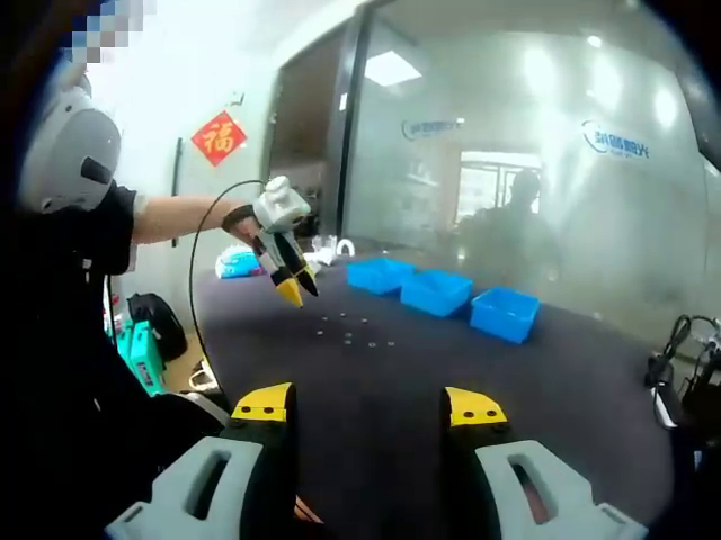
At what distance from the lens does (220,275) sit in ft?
1.809

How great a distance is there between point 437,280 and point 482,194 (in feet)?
1.044

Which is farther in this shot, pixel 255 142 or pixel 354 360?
pixel 255 142

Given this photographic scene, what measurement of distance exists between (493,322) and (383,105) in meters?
0.914

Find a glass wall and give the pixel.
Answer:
(530, 158)

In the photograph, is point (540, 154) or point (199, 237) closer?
point (540, 154)

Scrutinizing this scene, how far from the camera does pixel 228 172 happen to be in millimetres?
1372

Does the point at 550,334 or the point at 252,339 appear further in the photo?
the point at 550,334

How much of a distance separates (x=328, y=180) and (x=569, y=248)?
3.211 ft

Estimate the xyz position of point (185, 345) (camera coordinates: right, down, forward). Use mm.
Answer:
(-1382, 513, 1300)

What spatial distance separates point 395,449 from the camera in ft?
0.537

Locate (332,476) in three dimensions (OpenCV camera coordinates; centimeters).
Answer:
(-3.0, 15.2, 13.2)

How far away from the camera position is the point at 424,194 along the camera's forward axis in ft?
2.555

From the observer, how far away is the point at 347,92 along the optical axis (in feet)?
2.809

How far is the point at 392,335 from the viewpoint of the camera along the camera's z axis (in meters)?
0.366

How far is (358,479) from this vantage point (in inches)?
5.17

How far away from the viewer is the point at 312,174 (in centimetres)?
127.5

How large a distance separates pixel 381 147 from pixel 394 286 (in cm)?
60.6
